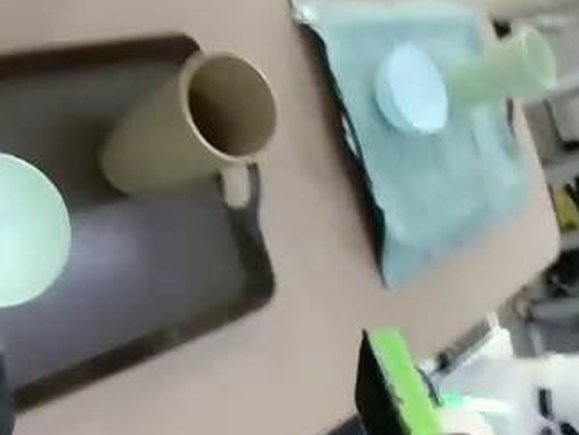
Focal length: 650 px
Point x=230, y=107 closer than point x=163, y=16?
Yep
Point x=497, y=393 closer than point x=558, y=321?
Yep
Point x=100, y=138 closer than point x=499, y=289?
Yep
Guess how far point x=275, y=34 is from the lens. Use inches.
~29.0 inches
